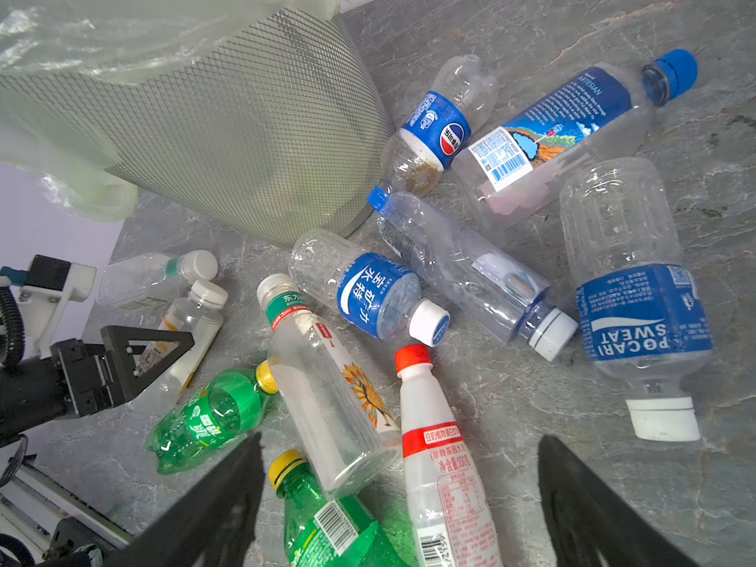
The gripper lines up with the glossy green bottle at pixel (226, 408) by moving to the left.
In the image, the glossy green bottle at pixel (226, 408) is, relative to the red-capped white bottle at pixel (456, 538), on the left.
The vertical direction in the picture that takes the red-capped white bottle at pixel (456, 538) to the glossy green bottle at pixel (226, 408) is up.
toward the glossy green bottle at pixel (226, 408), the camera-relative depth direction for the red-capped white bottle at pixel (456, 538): farther
